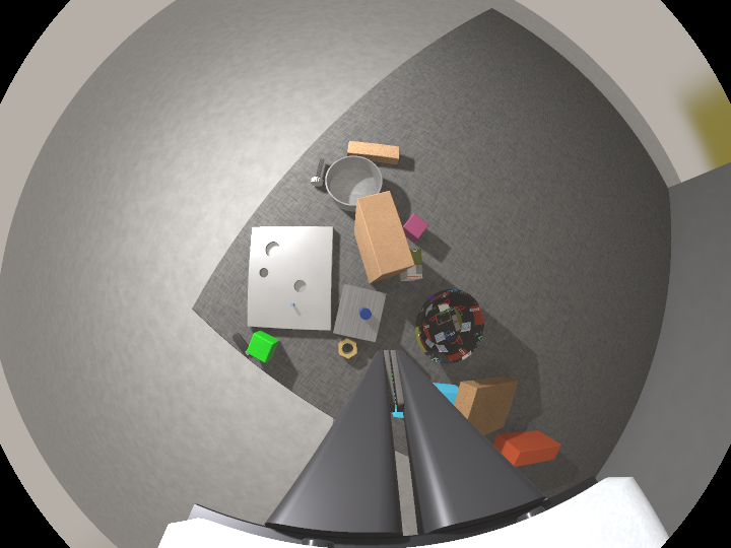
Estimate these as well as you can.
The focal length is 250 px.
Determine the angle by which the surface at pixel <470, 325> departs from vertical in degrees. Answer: 30
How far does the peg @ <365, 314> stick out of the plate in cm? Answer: 4.0
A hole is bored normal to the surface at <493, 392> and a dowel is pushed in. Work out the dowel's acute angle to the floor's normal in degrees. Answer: 25
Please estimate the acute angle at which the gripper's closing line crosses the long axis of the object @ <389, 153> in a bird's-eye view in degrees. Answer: 5
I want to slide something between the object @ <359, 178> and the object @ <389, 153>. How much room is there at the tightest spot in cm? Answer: 1.4
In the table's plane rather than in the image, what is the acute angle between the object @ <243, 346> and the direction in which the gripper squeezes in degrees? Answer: 51
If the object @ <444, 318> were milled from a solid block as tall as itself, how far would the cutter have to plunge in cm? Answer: 3.2
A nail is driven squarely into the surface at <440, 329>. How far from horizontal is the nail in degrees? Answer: 90
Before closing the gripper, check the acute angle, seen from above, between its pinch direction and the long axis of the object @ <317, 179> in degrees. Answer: 82
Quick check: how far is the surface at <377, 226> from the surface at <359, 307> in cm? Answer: 13.8
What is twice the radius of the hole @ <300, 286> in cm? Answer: 1.8
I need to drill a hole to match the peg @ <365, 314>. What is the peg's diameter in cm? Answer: 1.4
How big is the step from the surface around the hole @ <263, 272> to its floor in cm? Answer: 0.9
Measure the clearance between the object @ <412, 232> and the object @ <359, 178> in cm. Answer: 5.7
